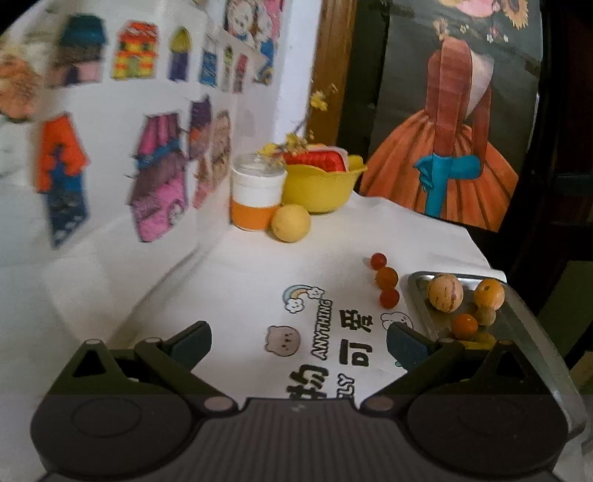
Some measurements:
Calculate the distance from point <96, 99> to point <350, 348>. In cm, please. Answer in JSON. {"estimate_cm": 30}
how about point <76, 199>, is it farther than 9 cm from the camera
Answer in JSON. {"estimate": true}
Which of point <218, 295> or point <144, 241> is the shorter distance from the camera? Answer in JSON. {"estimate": "point <144, 241>"}
